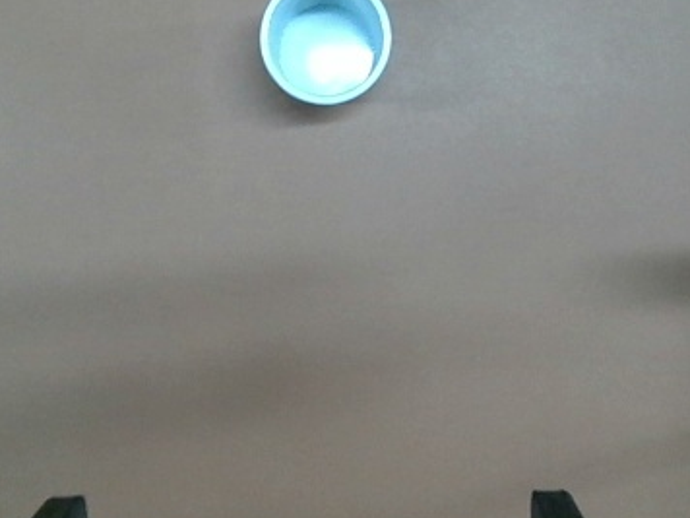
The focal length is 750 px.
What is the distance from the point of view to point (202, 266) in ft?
2.07

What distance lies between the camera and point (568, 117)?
60.7cm

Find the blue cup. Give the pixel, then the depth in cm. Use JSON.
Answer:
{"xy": [328, 35], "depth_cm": 59.7}

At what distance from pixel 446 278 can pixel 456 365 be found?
0.08m

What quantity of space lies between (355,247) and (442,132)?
118 millimetres

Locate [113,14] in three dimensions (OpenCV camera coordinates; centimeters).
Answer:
(-18.7, -19.7, 60.0)

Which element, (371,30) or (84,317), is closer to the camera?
(371,30)

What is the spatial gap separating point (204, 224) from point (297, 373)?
5.84 inches

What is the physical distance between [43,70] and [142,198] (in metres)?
0.13

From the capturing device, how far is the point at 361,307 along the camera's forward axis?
634 mm

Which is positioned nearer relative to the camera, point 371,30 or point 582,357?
point 371,30

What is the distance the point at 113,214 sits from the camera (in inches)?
24.60

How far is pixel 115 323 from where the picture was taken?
0.64 meters

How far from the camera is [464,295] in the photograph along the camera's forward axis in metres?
0.63

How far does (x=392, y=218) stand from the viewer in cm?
62.2

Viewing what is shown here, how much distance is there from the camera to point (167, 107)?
611 millimetres

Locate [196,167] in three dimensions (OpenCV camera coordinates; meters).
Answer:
(-0.122, -0.075, 0.618)
